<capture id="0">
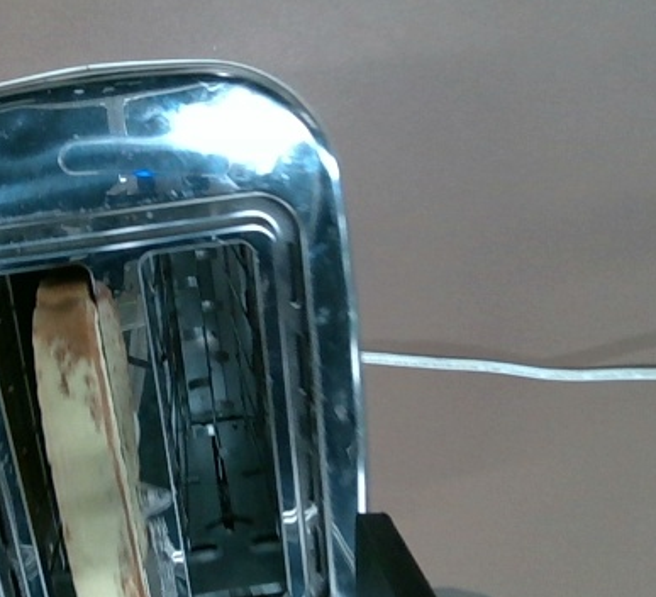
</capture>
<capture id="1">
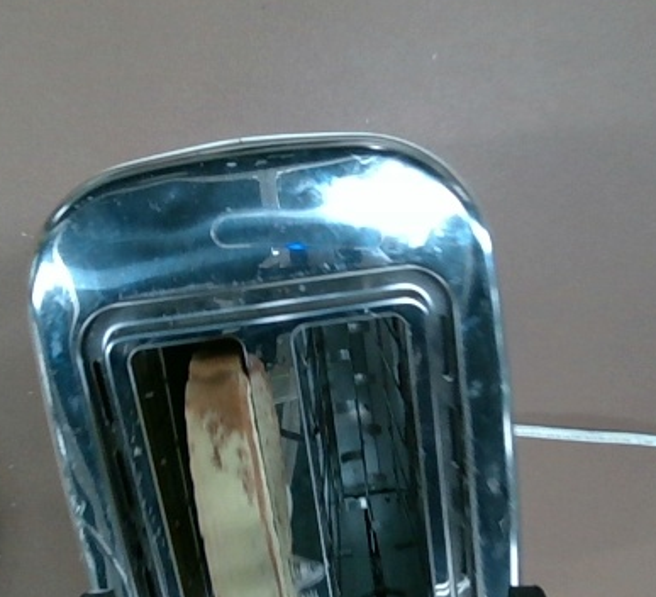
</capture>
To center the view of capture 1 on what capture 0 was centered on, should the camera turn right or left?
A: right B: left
A
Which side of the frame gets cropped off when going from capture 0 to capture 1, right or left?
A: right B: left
A
